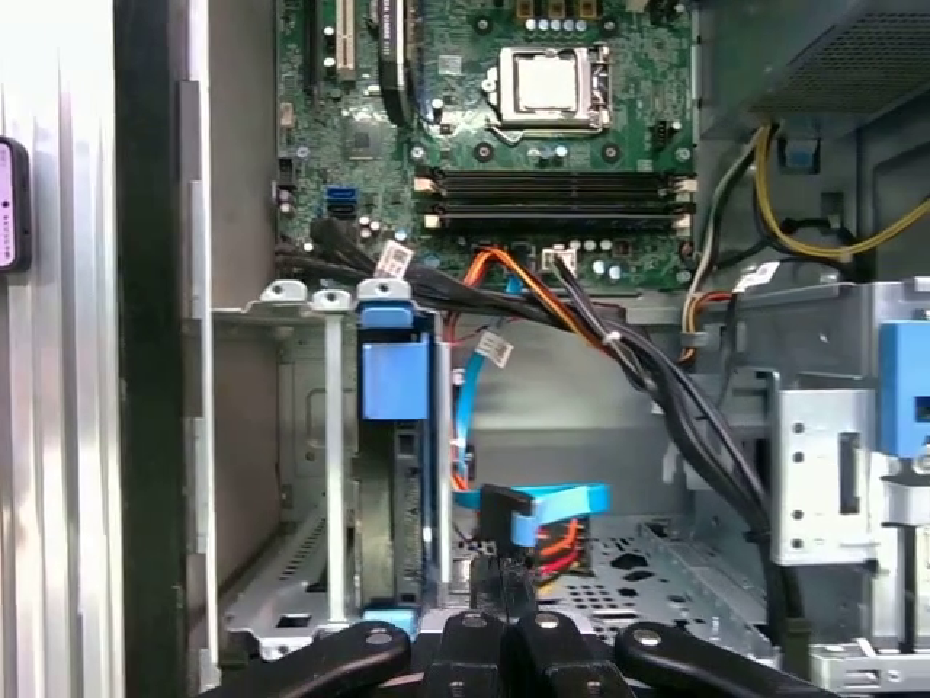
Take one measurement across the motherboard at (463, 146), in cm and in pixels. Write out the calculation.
Physical size ≈ 24.3 cm
Endpoints: (279, 146), (692, 146)
Size in the image = 692 - 279 = 413 px
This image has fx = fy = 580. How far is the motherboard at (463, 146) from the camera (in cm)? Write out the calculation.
Depth = focal length * physical size / size in the image = 580 * 24.3 / 413 = 34.1 cm
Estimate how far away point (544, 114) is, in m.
0.331
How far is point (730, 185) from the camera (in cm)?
33.3
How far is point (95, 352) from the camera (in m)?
0.350
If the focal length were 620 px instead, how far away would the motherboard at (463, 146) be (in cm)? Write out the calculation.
Depth = focal length * physical size / size in the image = 620 * 24.3 / 413 = 36.5 cm
